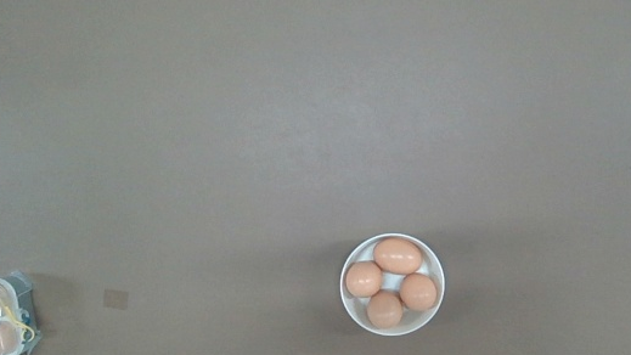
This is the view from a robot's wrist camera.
If someone slid the top egg at (396, 254) over to the orange-brown egg at (386, 309), would it travel up or down in the frame? down
In camera terms, the target is the white bowl at (412, 320): what left/right, up/down and forward/back move should the orange-brown egg at (386, 309) make to get there? right 31 mm / down 15 mm / forward 12 mm
Does the top egg at (396, 254) measure less than 30 mm in width? (Y/N) N
Quick one: the orange-brown egg at (386, 309) narrower than 89 mm? (Y/N) Y
